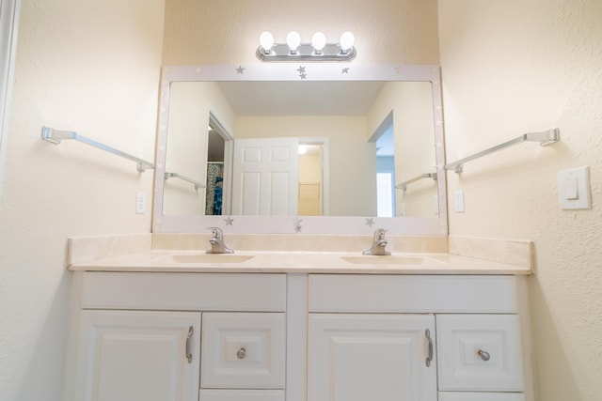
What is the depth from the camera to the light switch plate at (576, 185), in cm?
69.1
